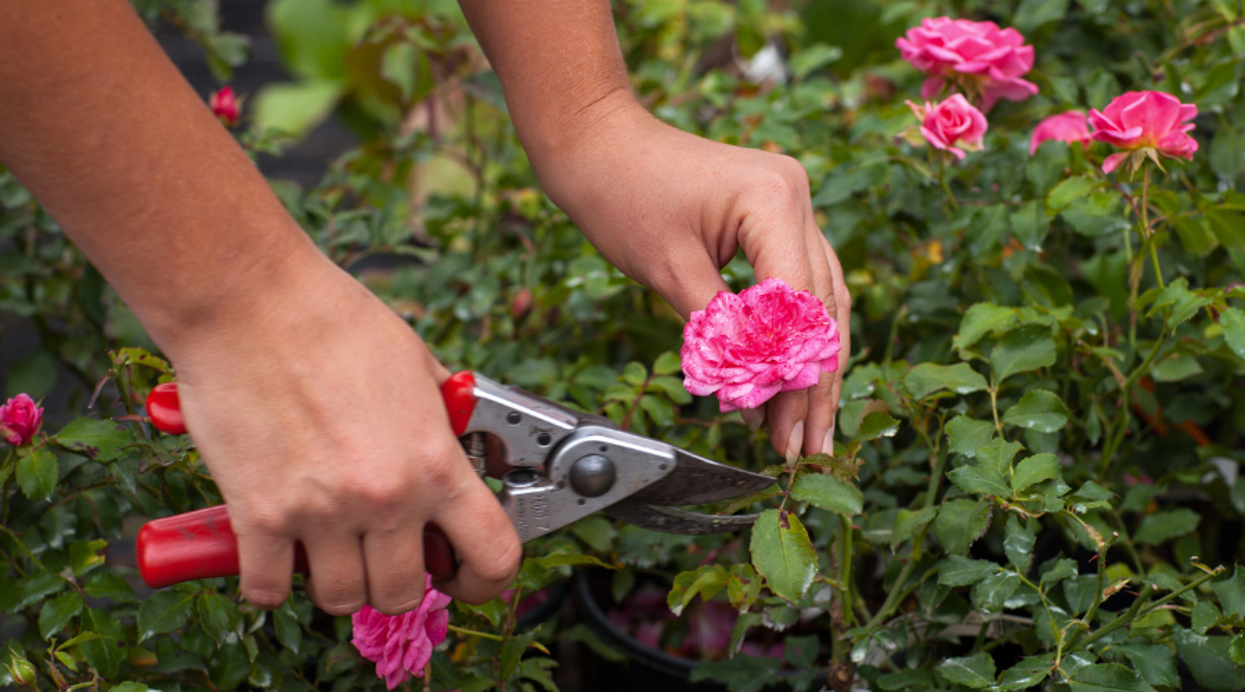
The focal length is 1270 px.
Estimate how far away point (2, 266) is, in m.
0.613
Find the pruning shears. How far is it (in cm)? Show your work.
Position in the image: (513, 454)
Endpoints: (143, 526), (768, 476)
Size in the image = √((768 - 143)² + (526 - 476)²) = 627 px
Physical size ≈ 20.3 cm
Distance = focal length · physical size / size in the image = 1270 · 20.3 / 627 = 41.1 cm
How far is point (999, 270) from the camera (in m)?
0.540
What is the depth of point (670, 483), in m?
0.422
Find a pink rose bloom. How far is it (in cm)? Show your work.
Position in the image: (758, 345)
Endpoints: (684, 366), (836, 324)
Size in the image = √((836 - 684)² + (366 - 324)²) = 158 px
Physical size ≈ 4.9 cm
Distance = focal length · physical size / size in the image = 1270 · 4.9 / 158 = 39.4 cm
